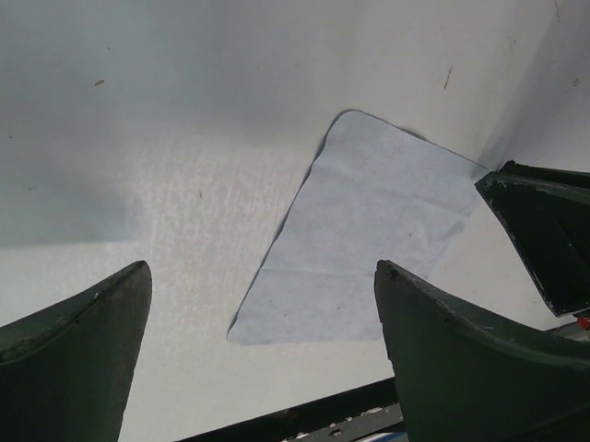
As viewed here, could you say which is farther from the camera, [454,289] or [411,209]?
[454,289]

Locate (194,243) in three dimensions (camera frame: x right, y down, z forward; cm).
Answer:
(-4.4, 1.0, 17.1)

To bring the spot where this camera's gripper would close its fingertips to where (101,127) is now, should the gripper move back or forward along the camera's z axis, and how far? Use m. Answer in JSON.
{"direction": "back", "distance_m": 0.021}

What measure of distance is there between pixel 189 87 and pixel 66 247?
76mm

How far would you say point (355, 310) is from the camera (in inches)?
10.22

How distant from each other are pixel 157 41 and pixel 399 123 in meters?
0.116

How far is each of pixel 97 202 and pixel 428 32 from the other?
0.152 metres

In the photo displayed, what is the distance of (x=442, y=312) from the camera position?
9.6 cm

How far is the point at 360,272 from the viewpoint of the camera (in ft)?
0.789

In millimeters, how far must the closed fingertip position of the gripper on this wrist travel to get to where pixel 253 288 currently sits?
58

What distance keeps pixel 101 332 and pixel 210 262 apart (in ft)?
0.271

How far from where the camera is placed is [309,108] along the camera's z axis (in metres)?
0.163

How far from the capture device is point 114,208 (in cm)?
14.5

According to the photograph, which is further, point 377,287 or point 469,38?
point 469,38

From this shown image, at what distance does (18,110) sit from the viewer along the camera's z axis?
114mm

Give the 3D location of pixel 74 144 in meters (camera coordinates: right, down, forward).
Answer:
(-0.074, -0.026, 0.127)

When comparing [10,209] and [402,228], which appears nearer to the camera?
[10,209]

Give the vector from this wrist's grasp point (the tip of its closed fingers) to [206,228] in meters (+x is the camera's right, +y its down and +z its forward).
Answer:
(-0.026, -0.015, 0.021)

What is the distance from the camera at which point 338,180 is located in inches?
7.57

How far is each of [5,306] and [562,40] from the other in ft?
0.953

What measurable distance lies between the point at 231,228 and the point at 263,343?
0.294 ft

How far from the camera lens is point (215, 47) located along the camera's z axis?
133 mm

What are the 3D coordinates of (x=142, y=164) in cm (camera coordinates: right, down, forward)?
(-5.6, -2.1, 14.1)

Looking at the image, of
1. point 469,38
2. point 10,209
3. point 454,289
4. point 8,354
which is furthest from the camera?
point 454,289

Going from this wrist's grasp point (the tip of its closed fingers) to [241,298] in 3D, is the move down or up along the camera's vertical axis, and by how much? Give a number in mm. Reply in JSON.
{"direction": "down", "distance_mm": 22}

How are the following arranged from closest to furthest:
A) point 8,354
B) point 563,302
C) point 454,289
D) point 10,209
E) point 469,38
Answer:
1. point 8,354
2. point 10,209
3. point 469,38
4. point 563,302
5. point 454,289

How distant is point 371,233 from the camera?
22.5 centimetres
